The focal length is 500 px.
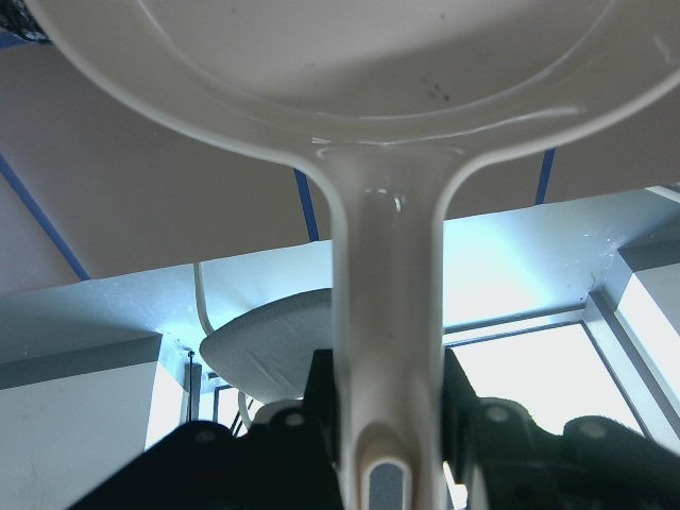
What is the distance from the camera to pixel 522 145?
0.473 feet

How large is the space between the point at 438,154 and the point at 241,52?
3.24 inches

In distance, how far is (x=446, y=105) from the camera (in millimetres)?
173

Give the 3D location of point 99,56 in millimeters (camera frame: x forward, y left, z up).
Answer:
(138, 69, 55)

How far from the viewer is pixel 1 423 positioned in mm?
1683

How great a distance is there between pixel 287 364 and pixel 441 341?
1130 mm

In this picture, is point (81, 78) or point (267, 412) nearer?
point (267, 412)

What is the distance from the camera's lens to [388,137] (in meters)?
0.162

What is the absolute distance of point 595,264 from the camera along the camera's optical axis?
6.538 ft

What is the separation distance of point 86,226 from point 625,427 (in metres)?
0.470

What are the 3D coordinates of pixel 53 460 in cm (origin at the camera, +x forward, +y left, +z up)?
(161.5, 96.3, -67.6)

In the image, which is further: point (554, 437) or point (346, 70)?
point (346, 70)

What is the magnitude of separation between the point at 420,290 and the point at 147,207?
0.384 meters

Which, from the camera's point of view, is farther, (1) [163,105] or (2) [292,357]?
(2) [292,357]

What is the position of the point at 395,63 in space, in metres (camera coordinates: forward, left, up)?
(0.172, -0.016, 0.066)

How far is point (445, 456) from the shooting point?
0.437 feet

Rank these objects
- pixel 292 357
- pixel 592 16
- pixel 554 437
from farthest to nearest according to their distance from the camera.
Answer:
pixel 292 357 > pixel 592 16 > pixel 554 437

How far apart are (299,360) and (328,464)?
1.153 metres

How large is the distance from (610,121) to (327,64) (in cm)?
9.2

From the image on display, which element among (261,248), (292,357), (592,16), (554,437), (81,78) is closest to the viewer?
(554,437)

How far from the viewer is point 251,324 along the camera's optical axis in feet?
3.975

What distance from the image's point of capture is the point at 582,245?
1.898 metres

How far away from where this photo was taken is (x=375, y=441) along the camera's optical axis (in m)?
0.134
